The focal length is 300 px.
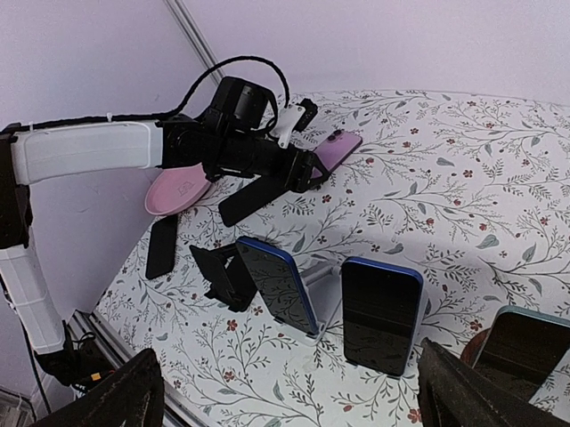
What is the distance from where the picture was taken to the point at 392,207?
1.427 ft

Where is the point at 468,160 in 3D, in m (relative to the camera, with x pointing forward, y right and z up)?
(0.426, 0.294, 0.083)

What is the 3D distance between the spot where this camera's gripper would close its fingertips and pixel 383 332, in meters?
0.194

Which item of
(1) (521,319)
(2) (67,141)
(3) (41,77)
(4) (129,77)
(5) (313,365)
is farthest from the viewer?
(4) (129,77)

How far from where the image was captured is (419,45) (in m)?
0.498

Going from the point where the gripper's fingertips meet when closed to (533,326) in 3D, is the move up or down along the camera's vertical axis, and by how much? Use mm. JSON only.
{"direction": "down", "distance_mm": 31}

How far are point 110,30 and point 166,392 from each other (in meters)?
0.751

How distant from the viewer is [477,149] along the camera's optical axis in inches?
16.96

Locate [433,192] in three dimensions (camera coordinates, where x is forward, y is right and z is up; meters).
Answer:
(0.420, 0.221, 0.029)

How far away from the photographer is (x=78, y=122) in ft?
0.917

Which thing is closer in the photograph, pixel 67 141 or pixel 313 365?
pixel 67 141

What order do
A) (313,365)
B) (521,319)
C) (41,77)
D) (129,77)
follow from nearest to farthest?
1. (521,319)
2. (313,365)
3. (41,77)
4. (129,77)

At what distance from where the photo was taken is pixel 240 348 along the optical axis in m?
0.389

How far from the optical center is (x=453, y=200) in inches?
15.62

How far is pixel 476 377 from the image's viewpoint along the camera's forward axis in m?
0.064

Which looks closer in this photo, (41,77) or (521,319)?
(521,319)

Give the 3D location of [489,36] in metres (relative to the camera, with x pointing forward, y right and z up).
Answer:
(0.401, 0.369, 0.319)

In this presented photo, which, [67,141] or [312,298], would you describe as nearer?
[67,141]

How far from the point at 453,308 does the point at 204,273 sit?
0.339 m

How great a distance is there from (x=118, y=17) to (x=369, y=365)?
2.739 feet

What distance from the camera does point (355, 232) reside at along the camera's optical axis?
435mm

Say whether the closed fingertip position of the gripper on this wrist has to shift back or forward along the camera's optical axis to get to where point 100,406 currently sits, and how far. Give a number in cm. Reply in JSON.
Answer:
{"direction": "back", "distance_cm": 3.7}

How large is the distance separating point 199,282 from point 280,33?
56.9cm

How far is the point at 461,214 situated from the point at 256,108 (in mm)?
319

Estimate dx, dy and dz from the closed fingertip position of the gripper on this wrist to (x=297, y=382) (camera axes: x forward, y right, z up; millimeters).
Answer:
(238, 12, -156)

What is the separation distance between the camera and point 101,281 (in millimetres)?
640

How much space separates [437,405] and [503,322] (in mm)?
152
